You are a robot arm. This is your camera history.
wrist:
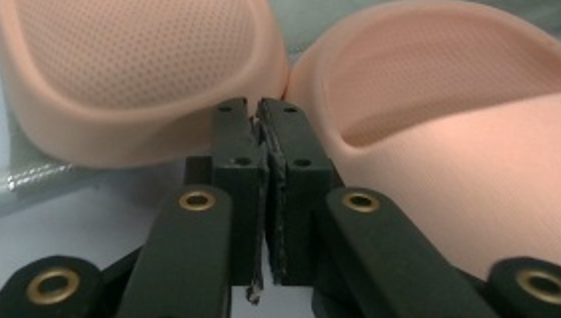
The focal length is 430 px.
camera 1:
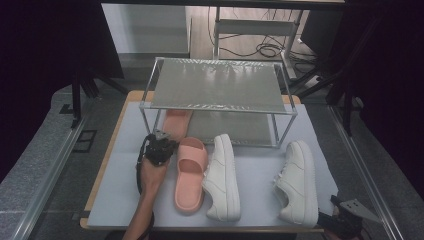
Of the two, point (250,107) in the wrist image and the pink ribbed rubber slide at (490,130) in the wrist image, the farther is point (250,107) in the wrist image.
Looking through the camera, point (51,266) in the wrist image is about 5.9 centimeters away.
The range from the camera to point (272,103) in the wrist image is 11.8 centimeters.
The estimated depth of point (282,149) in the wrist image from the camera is 8.6 centimeters.
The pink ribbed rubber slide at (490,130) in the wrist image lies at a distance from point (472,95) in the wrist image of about 5.7 centimeters.
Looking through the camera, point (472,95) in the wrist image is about 14.5 centimeters away.
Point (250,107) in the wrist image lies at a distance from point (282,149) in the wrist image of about 3.7 centimeters.
